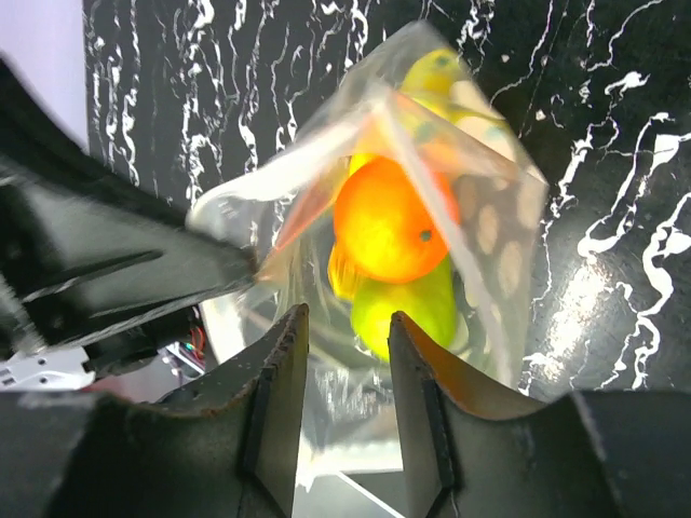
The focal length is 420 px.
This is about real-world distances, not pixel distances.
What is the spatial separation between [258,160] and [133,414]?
438mm

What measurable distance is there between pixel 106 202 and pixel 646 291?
12.88 inches

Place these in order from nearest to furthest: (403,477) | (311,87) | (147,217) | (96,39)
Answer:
1. (147,217)
2. (311,87)
3. (403,477)
4. (96,39)

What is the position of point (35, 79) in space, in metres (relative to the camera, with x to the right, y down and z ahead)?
(-0.442, -0.259, 0.586)

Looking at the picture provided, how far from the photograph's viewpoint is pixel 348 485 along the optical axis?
19.36 inches

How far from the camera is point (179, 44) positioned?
474mm

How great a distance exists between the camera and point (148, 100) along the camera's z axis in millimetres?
525

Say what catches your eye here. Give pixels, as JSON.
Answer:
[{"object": "green fruit", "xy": [423, 301]}]

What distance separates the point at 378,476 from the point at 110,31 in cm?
63.2

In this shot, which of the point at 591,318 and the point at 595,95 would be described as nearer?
the point at 595,95

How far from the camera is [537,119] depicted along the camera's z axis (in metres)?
0.302

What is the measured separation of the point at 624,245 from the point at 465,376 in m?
0.265

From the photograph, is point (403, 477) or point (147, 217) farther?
point (403, 477)

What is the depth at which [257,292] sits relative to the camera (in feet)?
0.606

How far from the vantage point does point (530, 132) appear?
1.004 feet

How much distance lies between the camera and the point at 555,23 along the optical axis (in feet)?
0.926

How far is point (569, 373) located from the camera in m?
0.332

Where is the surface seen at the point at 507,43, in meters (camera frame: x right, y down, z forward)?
(0.113, -0.158, 0.300)
